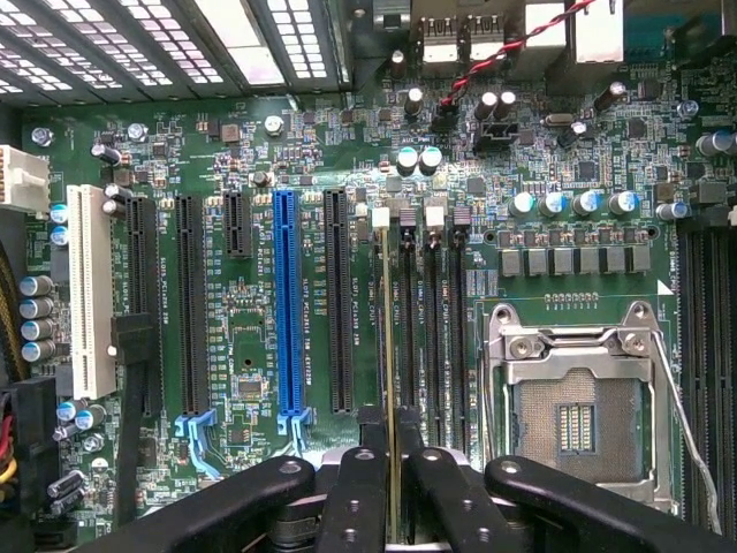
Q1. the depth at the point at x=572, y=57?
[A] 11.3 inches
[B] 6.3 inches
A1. [B]

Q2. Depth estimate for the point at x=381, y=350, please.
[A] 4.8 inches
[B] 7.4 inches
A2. [B]

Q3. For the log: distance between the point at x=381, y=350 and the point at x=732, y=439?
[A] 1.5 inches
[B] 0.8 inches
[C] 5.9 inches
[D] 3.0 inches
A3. [C]

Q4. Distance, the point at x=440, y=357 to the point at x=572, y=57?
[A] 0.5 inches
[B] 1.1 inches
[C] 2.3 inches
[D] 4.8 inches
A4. [D]

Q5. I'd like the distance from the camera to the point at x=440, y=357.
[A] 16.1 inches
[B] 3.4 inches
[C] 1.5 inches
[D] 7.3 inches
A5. [D]

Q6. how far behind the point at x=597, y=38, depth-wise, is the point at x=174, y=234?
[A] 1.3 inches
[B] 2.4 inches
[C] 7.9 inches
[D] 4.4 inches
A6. [A]

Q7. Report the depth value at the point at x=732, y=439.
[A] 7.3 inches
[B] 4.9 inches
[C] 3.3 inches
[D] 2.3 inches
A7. [A]

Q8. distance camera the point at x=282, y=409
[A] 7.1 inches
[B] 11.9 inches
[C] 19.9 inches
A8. [A]

